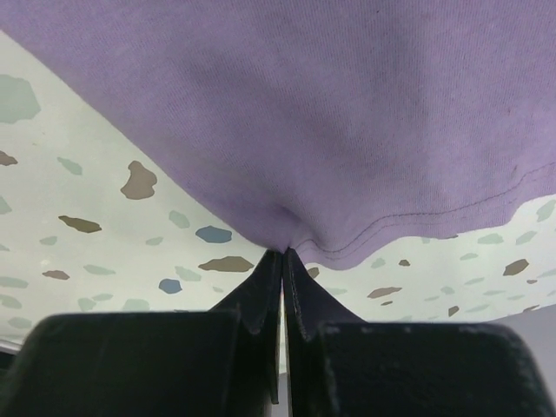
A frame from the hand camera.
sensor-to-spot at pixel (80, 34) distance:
8.4 centimeters
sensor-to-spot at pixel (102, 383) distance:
3.0 centimeters
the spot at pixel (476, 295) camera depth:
23.0 centimeters
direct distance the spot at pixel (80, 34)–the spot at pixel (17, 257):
11.5 centimeters
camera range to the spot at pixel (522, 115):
11.5 centimeters
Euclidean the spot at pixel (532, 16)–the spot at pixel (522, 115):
3.4 centimeters
